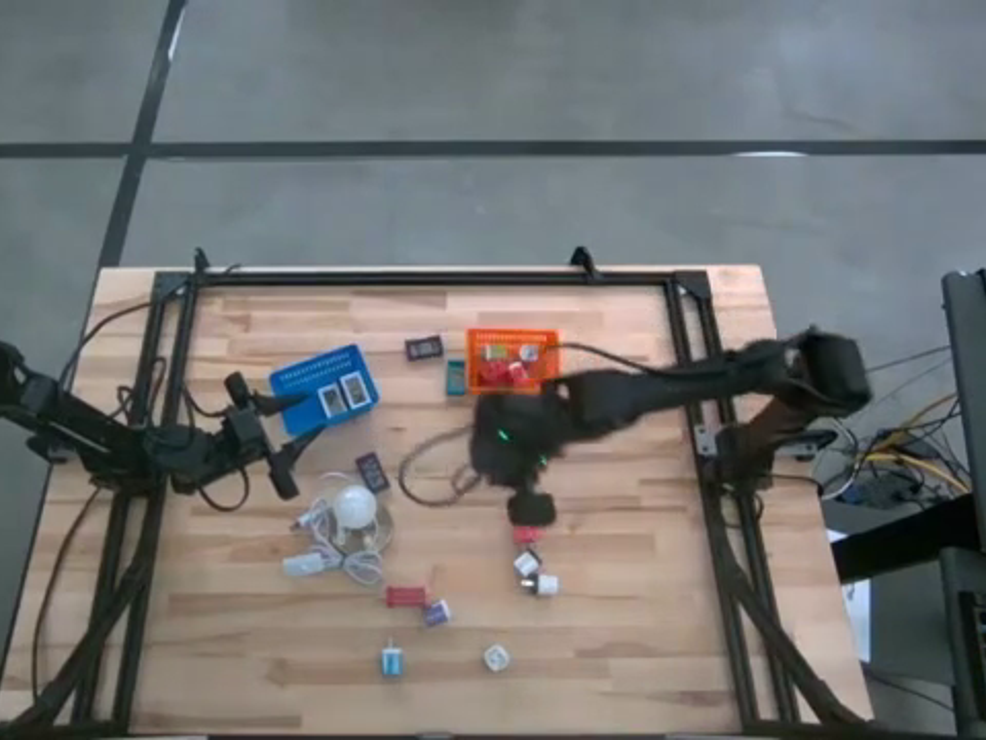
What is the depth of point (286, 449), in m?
0.886
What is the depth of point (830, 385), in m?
0.667
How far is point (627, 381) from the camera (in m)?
0.728
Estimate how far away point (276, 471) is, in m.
0.871
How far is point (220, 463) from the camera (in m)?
0.872
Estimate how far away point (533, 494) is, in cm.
84.7
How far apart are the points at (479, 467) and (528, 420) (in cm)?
10.1
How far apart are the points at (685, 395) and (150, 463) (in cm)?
65.2
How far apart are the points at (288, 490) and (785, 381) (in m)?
0.596
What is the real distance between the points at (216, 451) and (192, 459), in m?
0.081
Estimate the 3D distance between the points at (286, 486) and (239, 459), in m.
0.072
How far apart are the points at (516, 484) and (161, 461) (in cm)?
44.8
